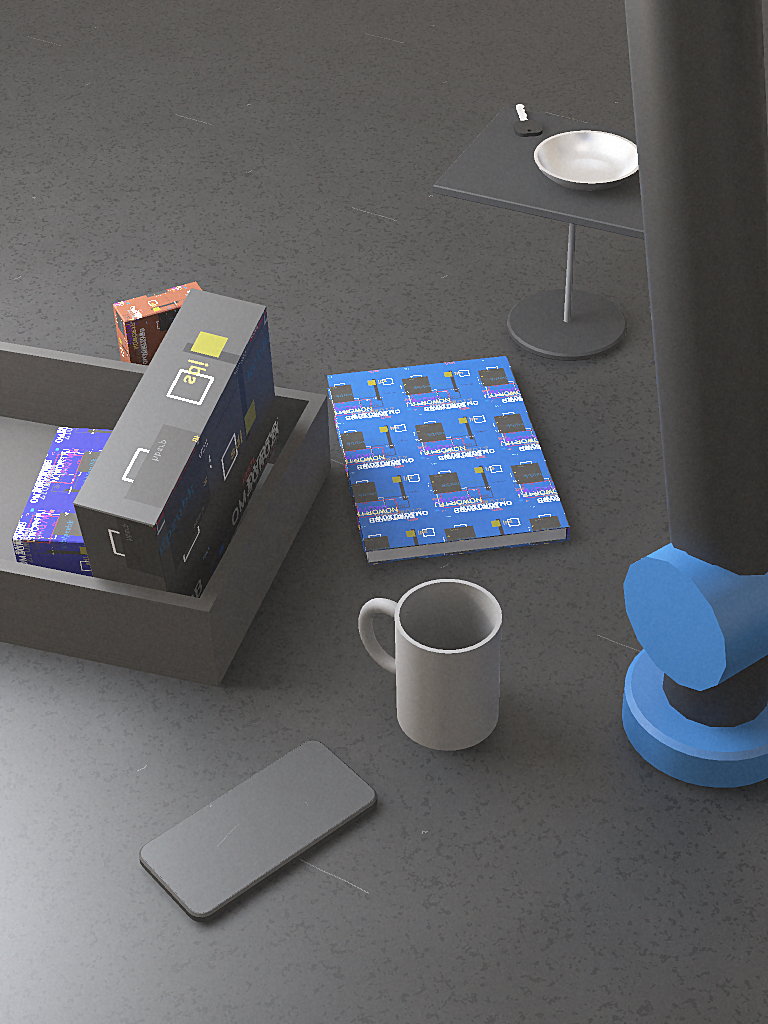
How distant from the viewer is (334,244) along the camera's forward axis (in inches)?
65.21

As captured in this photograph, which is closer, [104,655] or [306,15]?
[104,655]

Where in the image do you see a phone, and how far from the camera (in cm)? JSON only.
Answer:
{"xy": [257, 830], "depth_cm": 108.9}

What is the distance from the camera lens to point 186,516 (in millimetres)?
1163

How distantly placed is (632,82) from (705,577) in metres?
0.302

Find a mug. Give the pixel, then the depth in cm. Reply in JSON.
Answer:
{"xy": [437, 680], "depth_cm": 110.5}

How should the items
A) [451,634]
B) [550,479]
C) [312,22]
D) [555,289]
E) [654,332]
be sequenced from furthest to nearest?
[312,22]
[555,289]
[550,479]
[451,634]
[654,332]

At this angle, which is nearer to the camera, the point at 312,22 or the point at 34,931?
the point at 34,931

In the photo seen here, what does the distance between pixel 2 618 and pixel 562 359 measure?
559mm

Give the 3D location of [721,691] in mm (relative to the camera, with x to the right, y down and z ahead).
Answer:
(220, 117, 1091)

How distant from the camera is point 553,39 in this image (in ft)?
6.570

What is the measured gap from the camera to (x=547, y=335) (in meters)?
1.514

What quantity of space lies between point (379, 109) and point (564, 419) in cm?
60.0

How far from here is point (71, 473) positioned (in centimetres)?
126.6

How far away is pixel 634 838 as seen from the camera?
108.8 centimetres

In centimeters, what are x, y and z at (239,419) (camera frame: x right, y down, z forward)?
(-10.6, -6.8, 122.5)

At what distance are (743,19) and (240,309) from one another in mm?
463

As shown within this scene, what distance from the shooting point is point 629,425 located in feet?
4.668

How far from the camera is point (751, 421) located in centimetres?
98.5
